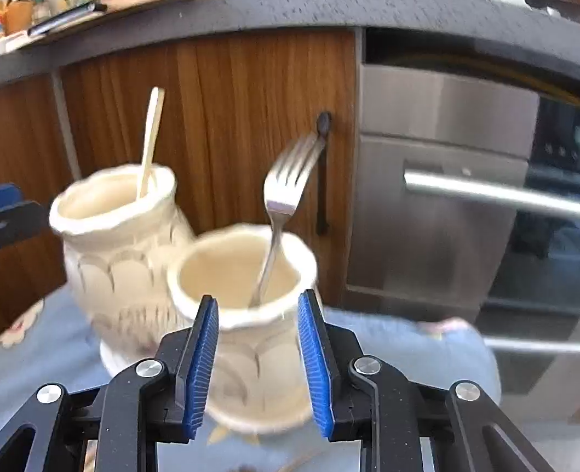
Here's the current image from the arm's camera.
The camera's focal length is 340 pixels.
Input: What's the depth to the shorter cream ceramic jar near [259, 329]?
[A] 55 mm
[B] 155 mm
[C] 78 mm
[D] 110 mm
Output: [B] 155 mm
Input: Which is closer: the point at [66, 146], the silver metal fork near [281, 209]?
[A] the silver metal fork near [281, 209]
[B] the point at [66, 146]
Output: [A] the silver metal fork near [281, 209]
Input: How far does the camera sit from the point at [199, 294]?
[A] 98 mm
[B] 50 mm
[C] 191 mm
Output: [C] 191 mm
Input: Can you estimate how far the shorter cream ceramic jar near [259, 329] is from the silver metal fork near [281, 209]?
[A] 128 mm
[B] 235 mm
[C] 431 mm
[D] 70 mm
Output: [D] 70 mm
Input: At what distance from the camera does the point at [354, 251] appear?
[A] 616 mm
[B] 432 mm
[C] 303 mm
Output: [B] 432 mm
